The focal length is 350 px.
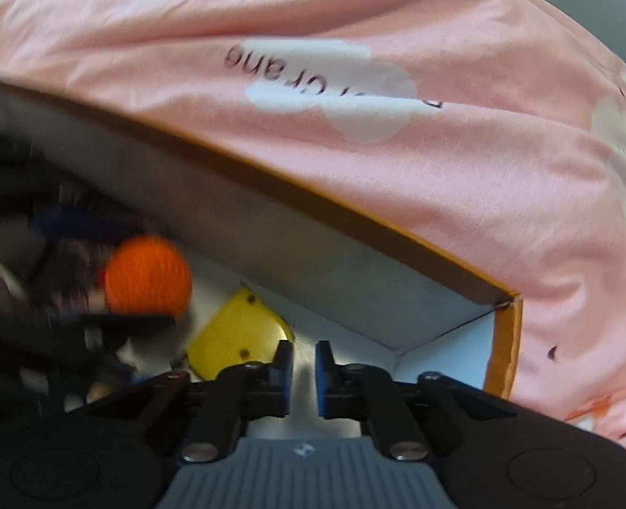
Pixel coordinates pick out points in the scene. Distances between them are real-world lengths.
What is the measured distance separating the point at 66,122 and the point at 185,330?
131 millimetres

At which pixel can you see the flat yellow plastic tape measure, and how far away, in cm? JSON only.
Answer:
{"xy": [238, 335], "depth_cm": 18.2}

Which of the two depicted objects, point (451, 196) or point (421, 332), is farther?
point (451, 196)

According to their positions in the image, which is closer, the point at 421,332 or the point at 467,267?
the point at 467,267

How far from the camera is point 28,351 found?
3.74 inches

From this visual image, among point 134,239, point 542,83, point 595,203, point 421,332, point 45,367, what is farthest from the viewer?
point 542,83

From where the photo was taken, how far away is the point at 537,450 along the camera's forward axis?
0.163 ft

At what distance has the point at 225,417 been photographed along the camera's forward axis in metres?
0.07

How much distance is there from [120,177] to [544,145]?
0.914ft

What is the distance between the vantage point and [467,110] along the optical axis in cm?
21.8

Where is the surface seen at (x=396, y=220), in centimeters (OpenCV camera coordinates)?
(5.1, -2.1, 21.3)

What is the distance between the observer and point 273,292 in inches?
8.01

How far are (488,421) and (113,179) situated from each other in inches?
7.59

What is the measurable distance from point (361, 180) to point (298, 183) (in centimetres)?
11.9

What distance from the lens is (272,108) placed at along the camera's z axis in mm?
231

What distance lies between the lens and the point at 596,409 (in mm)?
195

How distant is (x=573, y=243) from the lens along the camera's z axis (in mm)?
202

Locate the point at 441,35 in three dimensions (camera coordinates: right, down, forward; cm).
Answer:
(10.4, -17.7, 23.5)
